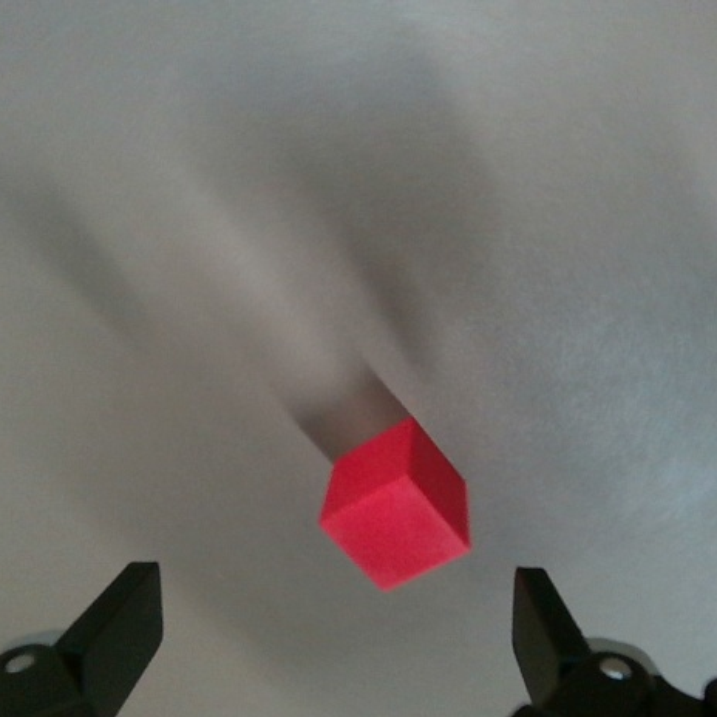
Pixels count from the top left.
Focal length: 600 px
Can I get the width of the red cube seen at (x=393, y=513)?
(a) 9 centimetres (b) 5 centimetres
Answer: (b)
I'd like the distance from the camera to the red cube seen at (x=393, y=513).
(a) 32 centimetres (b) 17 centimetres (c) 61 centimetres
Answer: (b)
